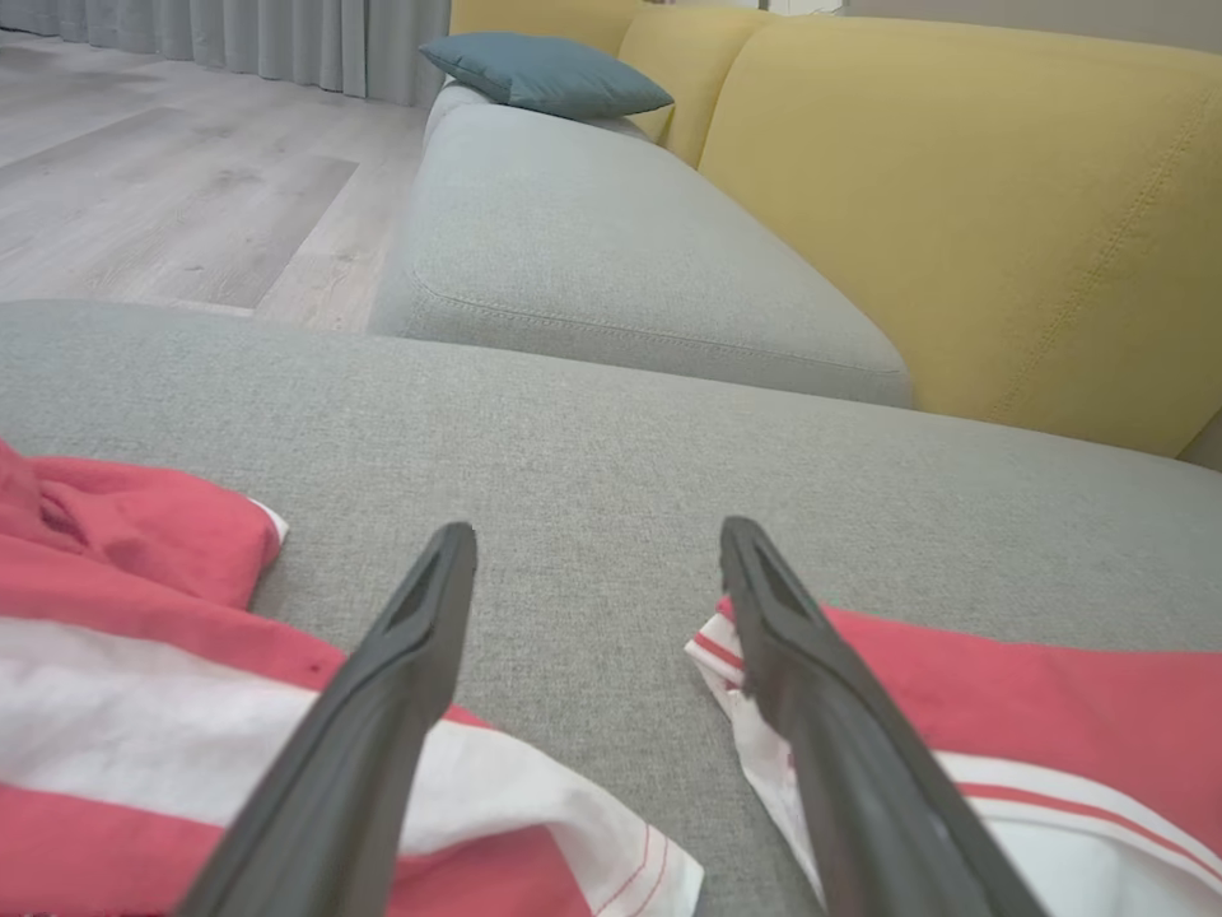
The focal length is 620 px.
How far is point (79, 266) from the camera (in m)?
1.094
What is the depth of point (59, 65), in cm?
230.4
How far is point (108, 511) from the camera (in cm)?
16.5
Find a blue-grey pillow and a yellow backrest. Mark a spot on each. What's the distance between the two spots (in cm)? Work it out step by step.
Blue-grey pillow: at (546, 74), depth ≈ 141.8 cm
Yellow backrest: at (1067, 199), depth ≈ 56.1 cm
Offset across the image ≈ 87.7 cm
Depth offset = 141.8 - 56.1 = 85.7 cm
Distance = sqrt(offset across the image^2 + depth offset^2) = sqrt(87.7^2 + 85.7^2) = 122.6 cm
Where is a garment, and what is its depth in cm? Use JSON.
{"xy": [49, 698], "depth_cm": 12.3}
